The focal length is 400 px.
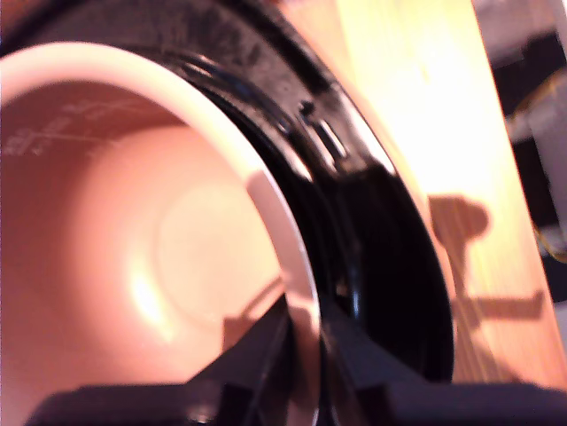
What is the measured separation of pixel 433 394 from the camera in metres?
0.055

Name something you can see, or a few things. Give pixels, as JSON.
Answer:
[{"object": "pot", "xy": [133, 248]}]

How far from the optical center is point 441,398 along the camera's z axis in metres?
0.054

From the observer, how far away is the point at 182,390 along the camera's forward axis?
0.191 ft
